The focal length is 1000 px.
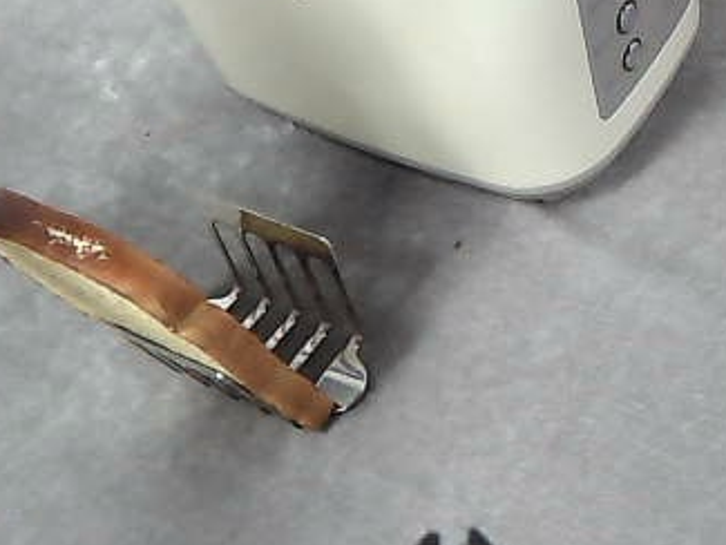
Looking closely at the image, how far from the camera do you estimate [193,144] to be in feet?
1.908

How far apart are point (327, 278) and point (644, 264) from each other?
15.2 centimetres

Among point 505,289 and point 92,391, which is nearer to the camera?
point 505,289

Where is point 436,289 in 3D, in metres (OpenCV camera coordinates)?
(0.034, 0.008, 0.471)

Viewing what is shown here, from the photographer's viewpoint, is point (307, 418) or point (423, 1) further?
point (307, 418)

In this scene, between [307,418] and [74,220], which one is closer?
[74,220]

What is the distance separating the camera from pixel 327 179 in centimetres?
53.4

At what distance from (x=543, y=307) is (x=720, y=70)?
153 mm

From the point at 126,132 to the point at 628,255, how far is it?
12.18 inches

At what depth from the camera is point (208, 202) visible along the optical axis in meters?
0.552

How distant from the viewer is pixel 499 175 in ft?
1.492

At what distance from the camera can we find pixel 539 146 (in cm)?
43.2

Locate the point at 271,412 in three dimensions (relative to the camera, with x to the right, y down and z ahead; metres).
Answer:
(-0.041, 0.063, 0.454)

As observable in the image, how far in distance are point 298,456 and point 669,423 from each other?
0.529 feet

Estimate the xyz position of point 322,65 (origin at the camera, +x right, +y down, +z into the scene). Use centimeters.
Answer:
(-1.7, -9.3, 46.9)

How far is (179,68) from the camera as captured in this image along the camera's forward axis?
0.623 meters

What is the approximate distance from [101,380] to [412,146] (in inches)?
7.49

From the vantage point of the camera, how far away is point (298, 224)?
20.58 inches

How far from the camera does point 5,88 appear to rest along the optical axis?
0.665 meters

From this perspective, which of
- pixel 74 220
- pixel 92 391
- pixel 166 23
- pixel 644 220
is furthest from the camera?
pixel 166 23

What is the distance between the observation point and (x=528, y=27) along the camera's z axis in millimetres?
382

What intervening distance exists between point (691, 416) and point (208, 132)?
31.9 cm

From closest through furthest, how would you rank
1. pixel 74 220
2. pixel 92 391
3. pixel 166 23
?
pixel 74 220, pixel 92 391, pixel 166 23
